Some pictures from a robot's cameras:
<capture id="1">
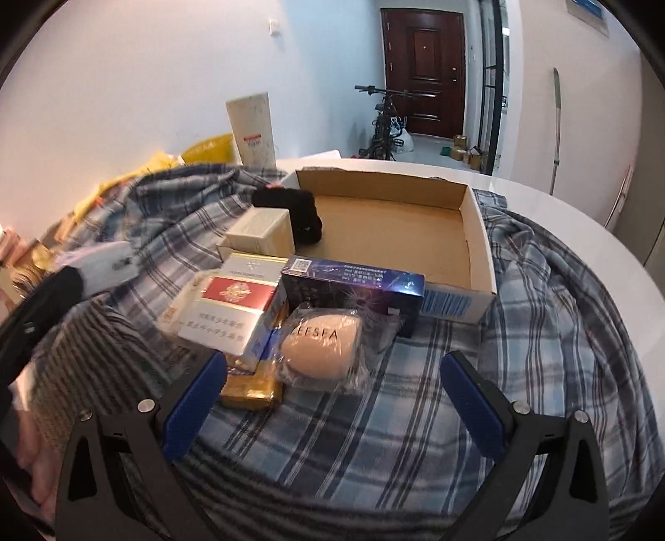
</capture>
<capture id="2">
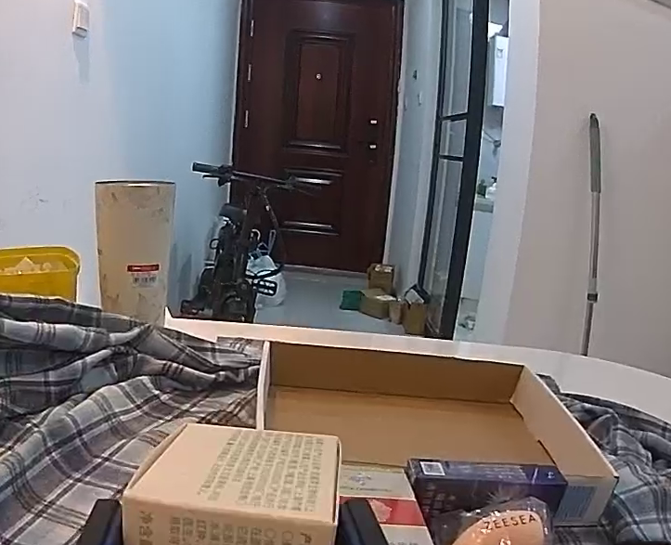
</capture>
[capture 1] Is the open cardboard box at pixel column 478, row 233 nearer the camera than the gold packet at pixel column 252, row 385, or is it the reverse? the gold packet
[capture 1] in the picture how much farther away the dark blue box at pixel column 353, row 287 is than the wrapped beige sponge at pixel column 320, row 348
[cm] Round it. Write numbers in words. three centimetres
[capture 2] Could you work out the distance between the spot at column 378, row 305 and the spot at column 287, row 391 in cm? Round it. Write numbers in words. two hundred ninety-eight centimetres
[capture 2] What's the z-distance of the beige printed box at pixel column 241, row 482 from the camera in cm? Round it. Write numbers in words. ten centimetres
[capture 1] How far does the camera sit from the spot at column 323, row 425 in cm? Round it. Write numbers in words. fourteen centimetres
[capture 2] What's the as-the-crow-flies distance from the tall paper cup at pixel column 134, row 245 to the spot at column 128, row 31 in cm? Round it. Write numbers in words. one hundred forty-five centimetres
